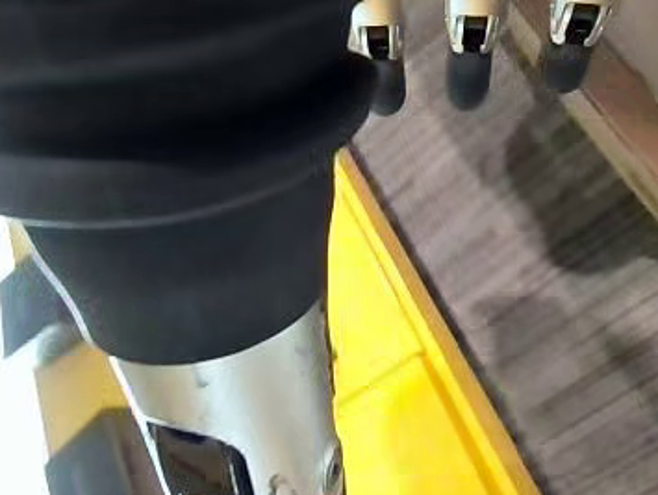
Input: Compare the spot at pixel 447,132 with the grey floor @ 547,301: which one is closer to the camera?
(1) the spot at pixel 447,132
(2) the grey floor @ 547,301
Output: (2)
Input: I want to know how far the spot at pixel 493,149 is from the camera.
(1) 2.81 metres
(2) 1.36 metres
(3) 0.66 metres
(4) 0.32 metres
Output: (3)
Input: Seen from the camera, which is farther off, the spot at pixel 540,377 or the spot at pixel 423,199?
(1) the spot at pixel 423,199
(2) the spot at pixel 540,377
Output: (1)
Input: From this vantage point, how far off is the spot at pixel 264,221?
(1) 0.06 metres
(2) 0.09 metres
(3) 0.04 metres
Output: (1)
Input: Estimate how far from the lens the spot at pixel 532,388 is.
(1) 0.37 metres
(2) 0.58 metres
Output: (2)
